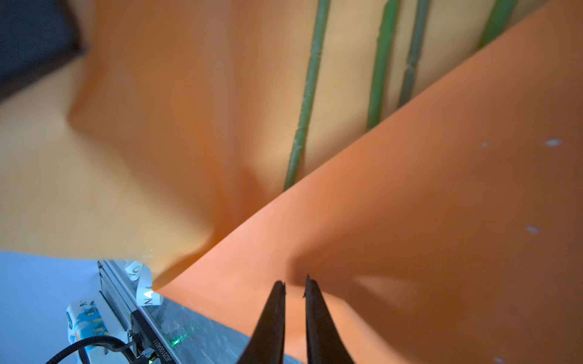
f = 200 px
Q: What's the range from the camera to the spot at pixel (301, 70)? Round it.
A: About 4in
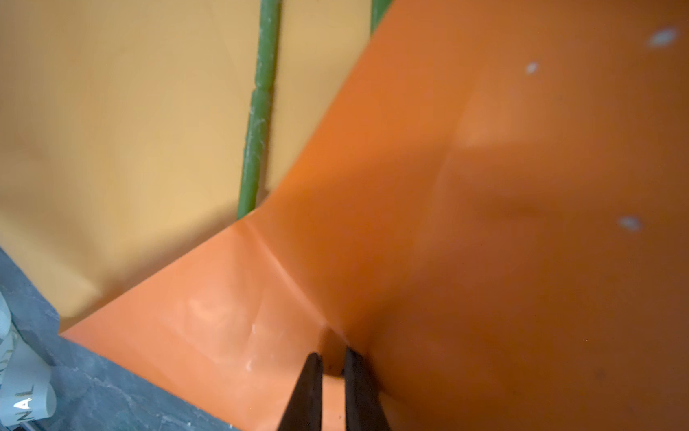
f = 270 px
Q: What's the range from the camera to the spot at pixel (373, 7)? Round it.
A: About 3in
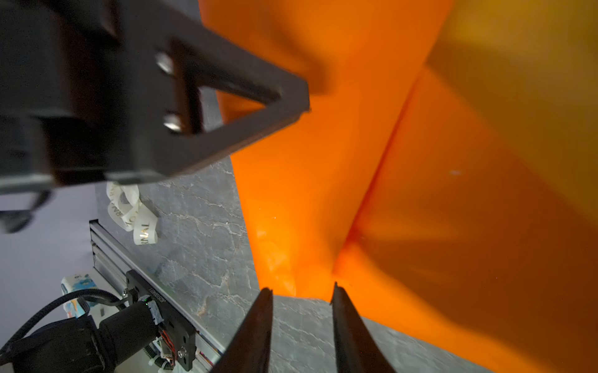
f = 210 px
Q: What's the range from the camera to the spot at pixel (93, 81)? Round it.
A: About 3in
